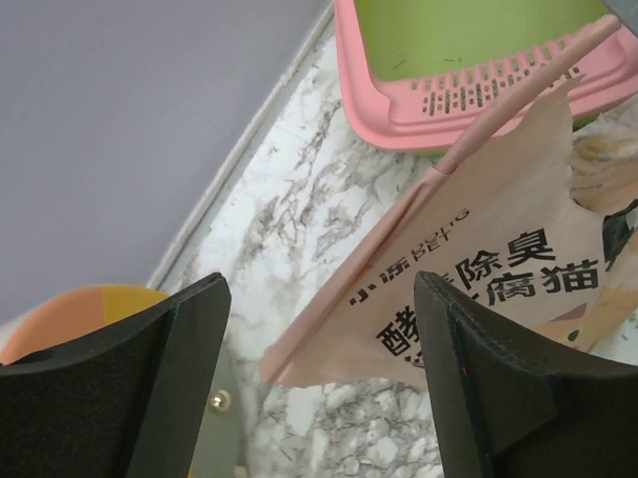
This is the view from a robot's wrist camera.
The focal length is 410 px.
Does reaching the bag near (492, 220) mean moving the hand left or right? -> Right, I think.
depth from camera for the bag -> Somewhere near 18.9 centimeters.
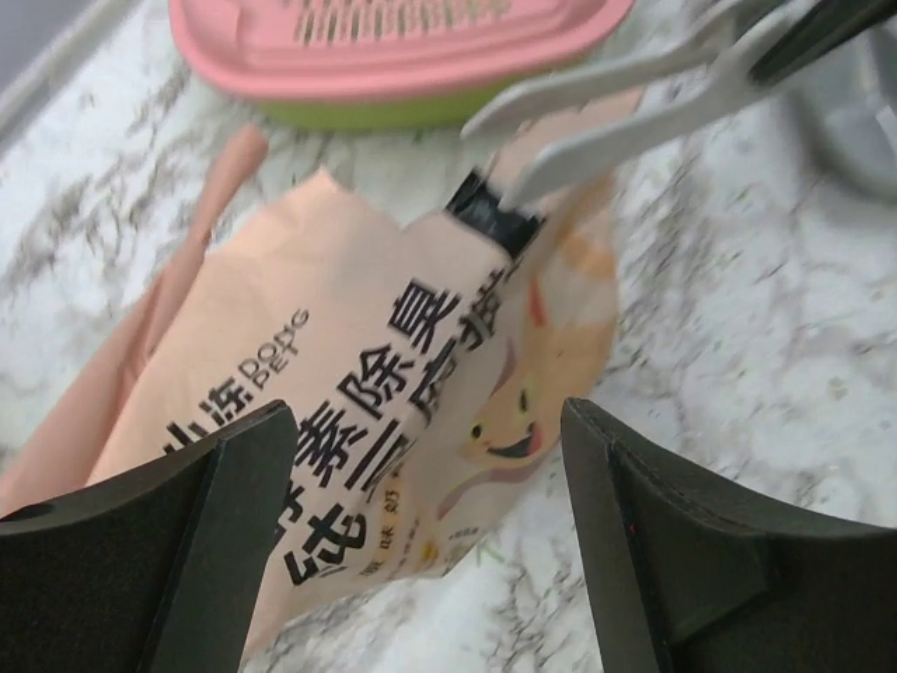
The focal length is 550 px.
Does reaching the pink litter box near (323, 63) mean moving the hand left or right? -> Left, I think.
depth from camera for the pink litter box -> Somewhere near 29.9 centimeters.
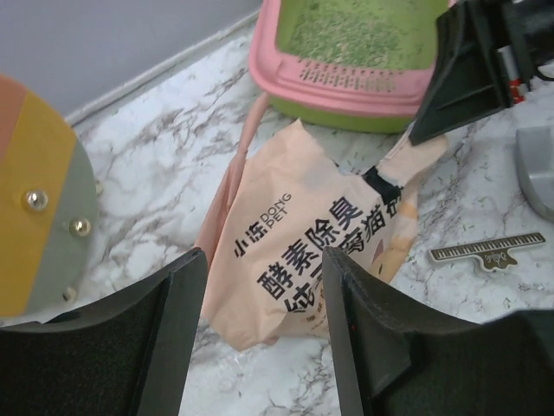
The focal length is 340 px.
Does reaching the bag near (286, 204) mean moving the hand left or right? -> Right, I think.
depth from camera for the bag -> Somewhere near 28.6 centimeters.
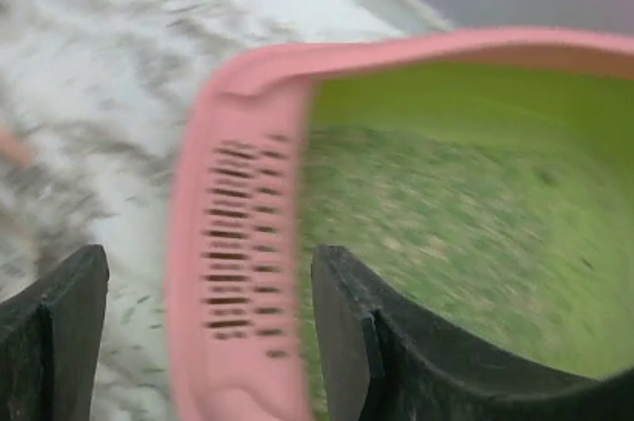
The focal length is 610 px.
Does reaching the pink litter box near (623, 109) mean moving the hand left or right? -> Right, I think.
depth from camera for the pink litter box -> Somewhere near 42.0 centimeters.
